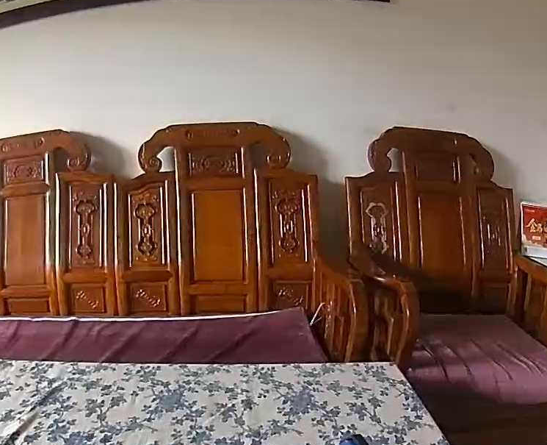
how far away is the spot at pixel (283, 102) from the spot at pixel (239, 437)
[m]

About 1.23 m

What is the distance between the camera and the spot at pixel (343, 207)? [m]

About 1.65 m

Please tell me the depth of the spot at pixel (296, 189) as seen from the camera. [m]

About 1.57 m

